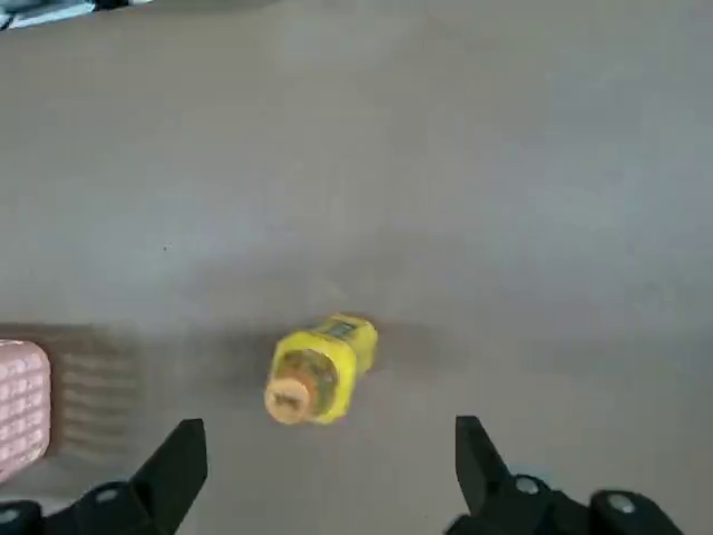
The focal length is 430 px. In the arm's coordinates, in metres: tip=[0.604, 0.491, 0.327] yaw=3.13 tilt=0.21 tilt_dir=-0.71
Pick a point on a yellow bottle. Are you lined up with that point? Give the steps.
Yellow bottle: pixel (320, 361)
Spot straight below the gripper: (398, 324)
Offset right in the picture: about -0.040 m
Offset up in the picture: about -0.006 m
Picture right, in the arm's axes = (cos(yaw), sin(yaw)) = (cos(3.13), sin(3.13)) = (-1.000, 0.012)
Picture up, in the arm's axes = (-sin(yaw), cos(yaw)) = (-0.012, -1.000)
Move = offset right * picture right + offset up * picture up = -0.040 * (-1.000, 0.012) + (-0.006) * (-0.012, -1.000) = (0.040, 0.006) m
New position = tip + move = (0.604, 0.491) + (0.040, 0.006) = (0.644, 0.497) m
Length of the move = sqrt(0.040^2 + 0.006^2) = 0.040 m
Lined up (within 0.02 m)? 0.040 >= 0.02, so no
